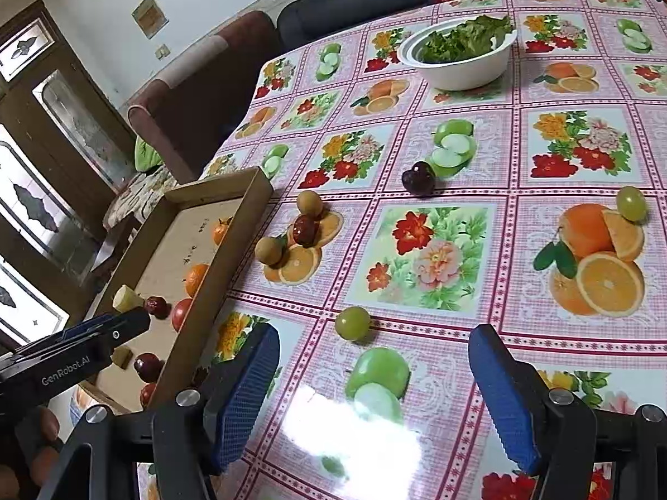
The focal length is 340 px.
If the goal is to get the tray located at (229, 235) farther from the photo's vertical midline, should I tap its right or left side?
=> Right
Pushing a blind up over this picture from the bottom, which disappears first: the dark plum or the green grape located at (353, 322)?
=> The green grape
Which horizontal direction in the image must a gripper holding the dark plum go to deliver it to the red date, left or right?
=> Left
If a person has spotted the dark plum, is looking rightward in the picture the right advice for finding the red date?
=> No
